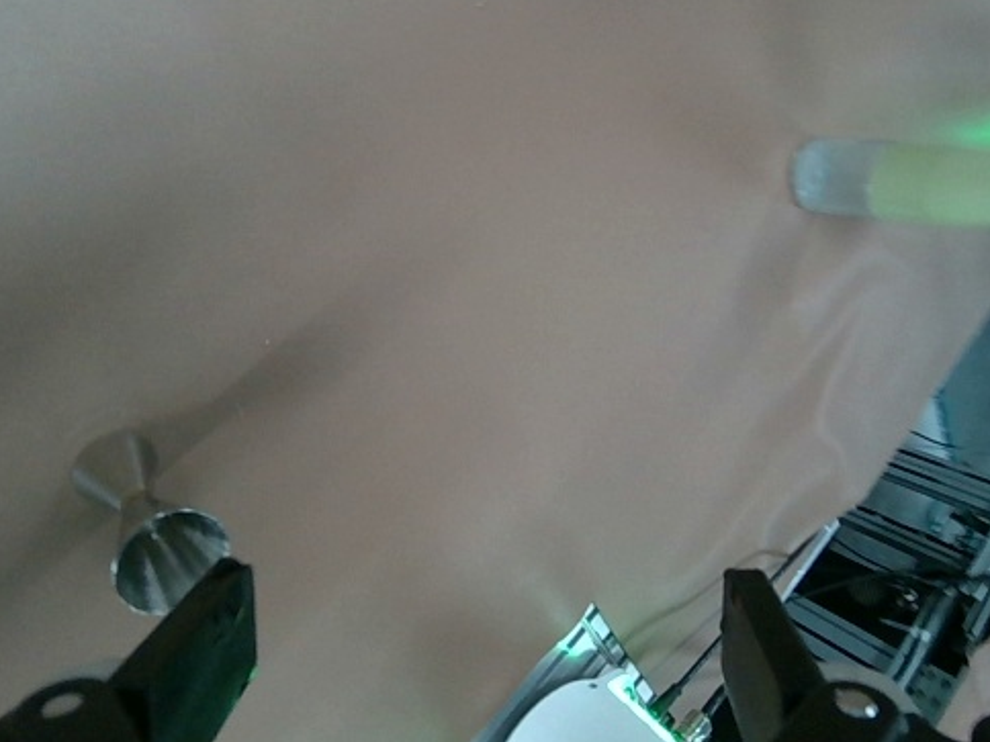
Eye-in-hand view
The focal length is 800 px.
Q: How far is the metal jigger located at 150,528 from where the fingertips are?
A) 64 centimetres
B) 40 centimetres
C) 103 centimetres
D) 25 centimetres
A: D
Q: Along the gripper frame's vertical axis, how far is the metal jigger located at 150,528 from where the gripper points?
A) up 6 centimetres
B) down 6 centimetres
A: B
